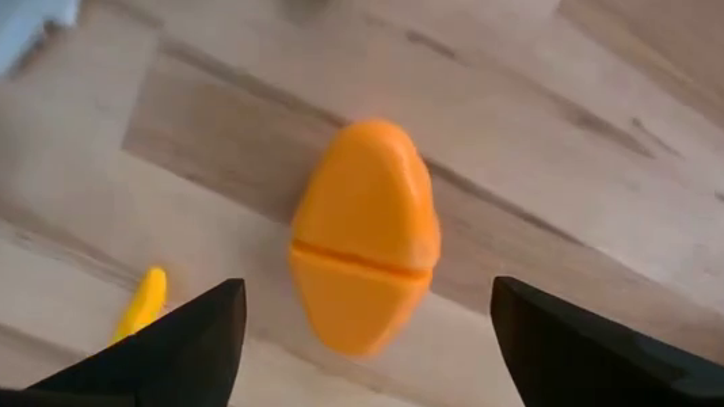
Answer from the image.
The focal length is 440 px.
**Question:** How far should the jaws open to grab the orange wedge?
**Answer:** Around 4.3cm, I'd say.

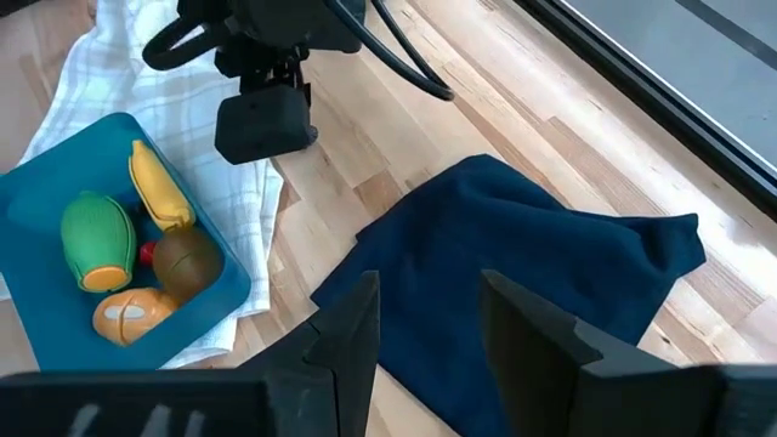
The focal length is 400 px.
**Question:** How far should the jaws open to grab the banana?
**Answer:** Around 3.2cm, I'd say.

